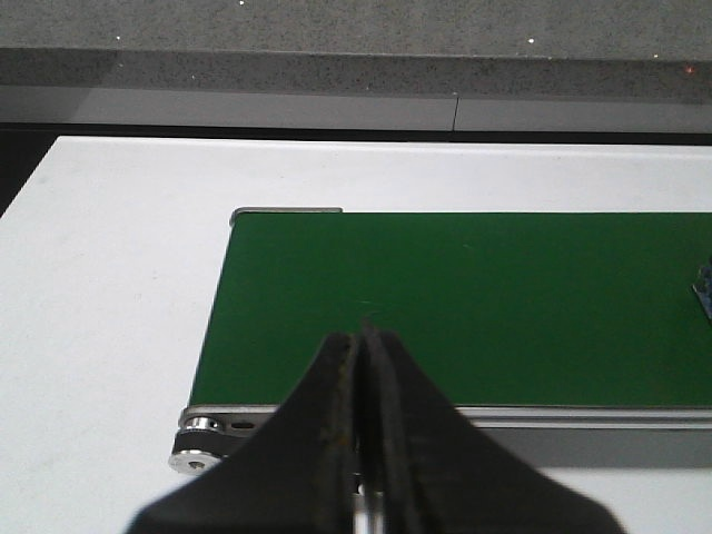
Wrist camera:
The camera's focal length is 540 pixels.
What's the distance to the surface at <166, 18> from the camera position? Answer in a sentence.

From where the picture was taken, the surface at <166, 18> is about 55.9 centimeters away.

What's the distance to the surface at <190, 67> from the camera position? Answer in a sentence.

From where the picture was taken, the surface at <190, 67> is about 52.5 centimeters away.

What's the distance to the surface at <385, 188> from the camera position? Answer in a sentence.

From where the picture was taken, the surface at <385, 188> is about 52.0 centimeters away.

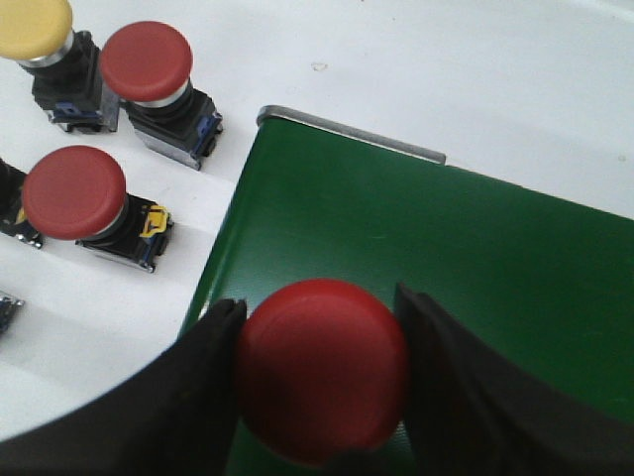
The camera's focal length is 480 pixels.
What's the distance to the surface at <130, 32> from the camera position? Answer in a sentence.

From where the picture was taken, the surface at <130, 32> is about 20.7 centimeters away.

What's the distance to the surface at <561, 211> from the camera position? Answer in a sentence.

From where the picture was taken, the surface at <561, 211> is about 19.3 centimeters away.

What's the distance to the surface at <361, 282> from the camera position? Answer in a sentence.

From where the picture was taken, the surface at <361, 282> is about 18.4 centimeters away.

